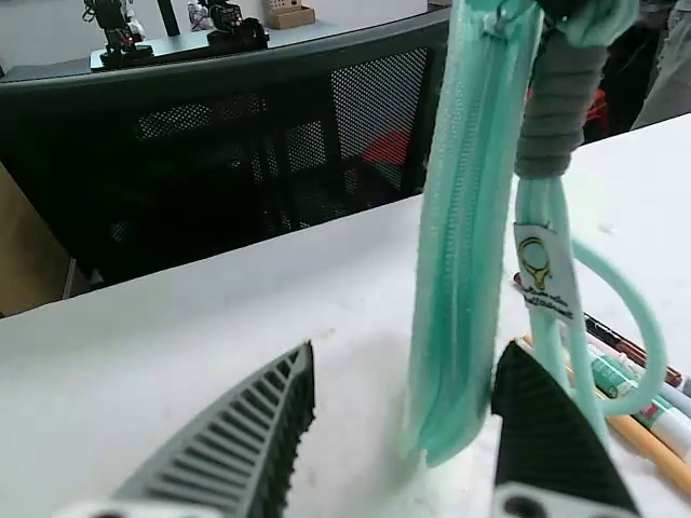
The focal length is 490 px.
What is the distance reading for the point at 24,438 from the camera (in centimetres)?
34.9

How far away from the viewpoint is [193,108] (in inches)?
20.80

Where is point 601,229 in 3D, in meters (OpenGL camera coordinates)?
(0.228, 0.029, -0.438)

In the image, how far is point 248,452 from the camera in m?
0.092

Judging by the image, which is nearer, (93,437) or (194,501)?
(194,501)

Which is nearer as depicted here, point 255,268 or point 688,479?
point 688,479

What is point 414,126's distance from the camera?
63.4cm

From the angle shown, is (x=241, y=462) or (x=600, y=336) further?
(x=600, y=336)

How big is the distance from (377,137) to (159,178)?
27.1 cm

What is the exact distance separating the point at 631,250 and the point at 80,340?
1.563 feet

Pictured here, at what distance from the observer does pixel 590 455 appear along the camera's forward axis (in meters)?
0.088

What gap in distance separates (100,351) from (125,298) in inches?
2.76

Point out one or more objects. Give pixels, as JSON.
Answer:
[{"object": "black mesh chair", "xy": [239, 141]}, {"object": "pouch", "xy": [464, 216]}]

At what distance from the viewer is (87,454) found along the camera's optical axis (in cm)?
32.7

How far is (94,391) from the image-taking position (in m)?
0.374

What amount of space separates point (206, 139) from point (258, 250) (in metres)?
0.155

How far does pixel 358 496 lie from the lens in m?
0.270

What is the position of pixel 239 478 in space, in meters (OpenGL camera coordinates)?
(-0.019, -0.039, -0.087)
